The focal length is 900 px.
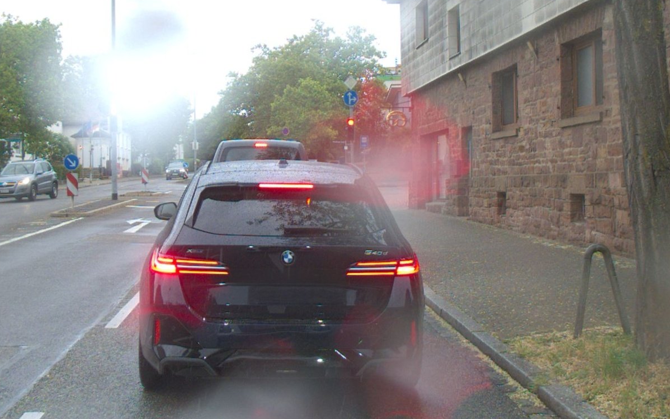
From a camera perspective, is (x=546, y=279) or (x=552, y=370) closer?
(x=552, y=370)

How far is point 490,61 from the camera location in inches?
762

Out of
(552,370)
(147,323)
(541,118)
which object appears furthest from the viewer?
(541,118)

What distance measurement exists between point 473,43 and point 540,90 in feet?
11.9

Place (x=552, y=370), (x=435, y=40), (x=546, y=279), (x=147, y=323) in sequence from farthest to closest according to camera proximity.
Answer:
1. (x=435, y=40)
2. (x=546, y=279)
3. (x=552, y=370)
4. (x=147, y=323)

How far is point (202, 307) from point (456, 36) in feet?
56.9

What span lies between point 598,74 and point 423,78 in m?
10.5

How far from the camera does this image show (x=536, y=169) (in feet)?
55.0

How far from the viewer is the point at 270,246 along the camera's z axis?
5.28 meters

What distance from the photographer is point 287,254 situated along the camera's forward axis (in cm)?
529

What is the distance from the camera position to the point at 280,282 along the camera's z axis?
5.28 meters

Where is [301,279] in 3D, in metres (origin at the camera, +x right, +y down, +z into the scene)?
(-0.19, 0.39, 5.31)

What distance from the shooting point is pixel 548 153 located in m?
16.1

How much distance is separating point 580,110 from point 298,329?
36.3ft

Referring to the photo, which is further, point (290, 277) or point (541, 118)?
point (541, 118)

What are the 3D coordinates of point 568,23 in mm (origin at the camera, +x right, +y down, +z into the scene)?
(3852, -2924, 15008)

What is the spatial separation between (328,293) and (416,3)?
2093 cm

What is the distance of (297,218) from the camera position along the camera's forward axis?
5299mm

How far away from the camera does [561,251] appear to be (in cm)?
1367

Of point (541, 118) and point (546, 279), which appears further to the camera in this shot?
point (541, 118)

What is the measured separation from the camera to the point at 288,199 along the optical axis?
5319 millimetres

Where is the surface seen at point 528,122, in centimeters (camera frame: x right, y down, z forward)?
(362, -156, 1710)

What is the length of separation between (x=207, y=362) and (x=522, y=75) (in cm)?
1330
